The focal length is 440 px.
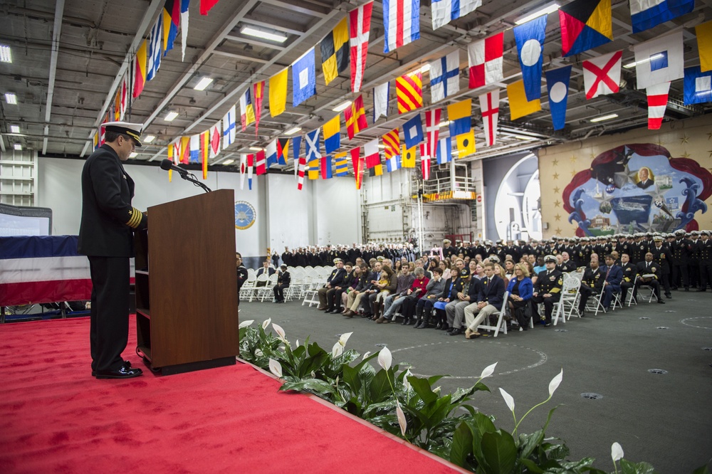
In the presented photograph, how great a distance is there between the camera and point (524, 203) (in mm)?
26188

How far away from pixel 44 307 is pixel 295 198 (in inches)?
748

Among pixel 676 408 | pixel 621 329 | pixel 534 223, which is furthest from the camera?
pixel 534 223

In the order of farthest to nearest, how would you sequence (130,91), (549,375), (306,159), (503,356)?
(306,159) → (130,91) → (503,356) → (549,375)

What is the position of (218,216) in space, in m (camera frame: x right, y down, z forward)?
(-0.87, -0.13, 2.76)

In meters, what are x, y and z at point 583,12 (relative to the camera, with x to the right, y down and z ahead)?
(3.11, -3.07, 5.96)

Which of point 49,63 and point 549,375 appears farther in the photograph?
point 49,63

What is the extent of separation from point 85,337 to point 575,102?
17.2 m

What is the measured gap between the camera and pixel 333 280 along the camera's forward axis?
36.7ft

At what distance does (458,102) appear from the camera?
11281 millimetres

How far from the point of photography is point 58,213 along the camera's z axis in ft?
66.2

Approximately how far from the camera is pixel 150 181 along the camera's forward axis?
22578 millimetres

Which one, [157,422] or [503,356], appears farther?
[503,356]

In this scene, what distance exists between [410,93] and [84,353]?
27.4 ft

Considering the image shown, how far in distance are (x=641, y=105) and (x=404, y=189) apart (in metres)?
13.6

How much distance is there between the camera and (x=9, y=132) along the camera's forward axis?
16.8 meters

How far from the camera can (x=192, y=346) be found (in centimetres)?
265

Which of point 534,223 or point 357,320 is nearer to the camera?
point 357,320

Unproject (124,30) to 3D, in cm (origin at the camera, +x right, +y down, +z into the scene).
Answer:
(-509, -454, 961)

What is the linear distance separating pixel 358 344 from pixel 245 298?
8305 mm

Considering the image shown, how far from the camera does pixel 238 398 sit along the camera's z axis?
86.0 inches

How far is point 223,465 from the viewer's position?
1463 millimetres

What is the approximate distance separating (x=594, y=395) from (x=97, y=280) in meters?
4.10
